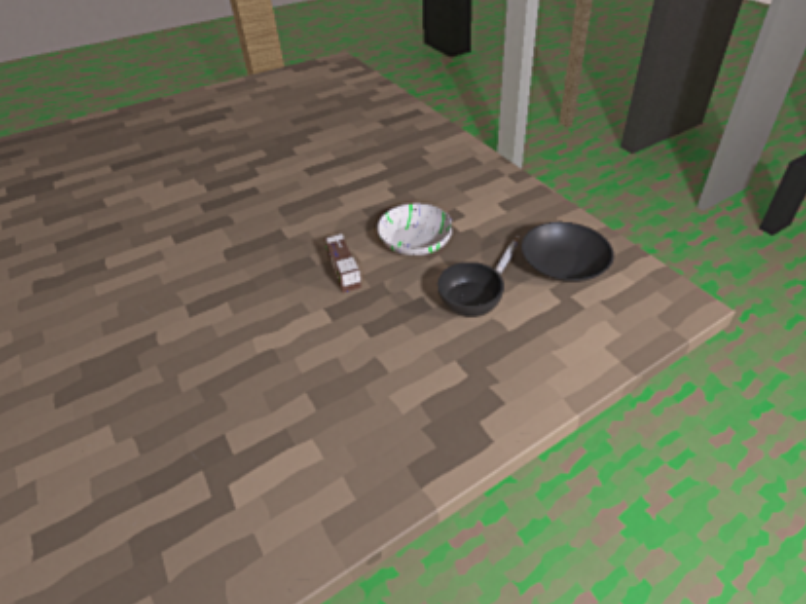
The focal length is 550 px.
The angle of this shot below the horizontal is 46°.
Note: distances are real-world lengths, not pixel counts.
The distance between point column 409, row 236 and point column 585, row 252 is 26 cm.
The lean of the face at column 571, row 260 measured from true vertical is 89°.
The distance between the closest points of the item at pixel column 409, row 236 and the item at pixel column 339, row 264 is 5 cm.
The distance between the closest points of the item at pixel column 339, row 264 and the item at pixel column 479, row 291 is 11 cm.
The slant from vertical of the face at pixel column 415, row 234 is 90°.
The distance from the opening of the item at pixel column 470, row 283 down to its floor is 3 cm.
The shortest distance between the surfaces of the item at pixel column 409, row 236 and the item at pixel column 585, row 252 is 11 cm.
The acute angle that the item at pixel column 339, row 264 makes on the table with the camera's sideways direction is 70°.
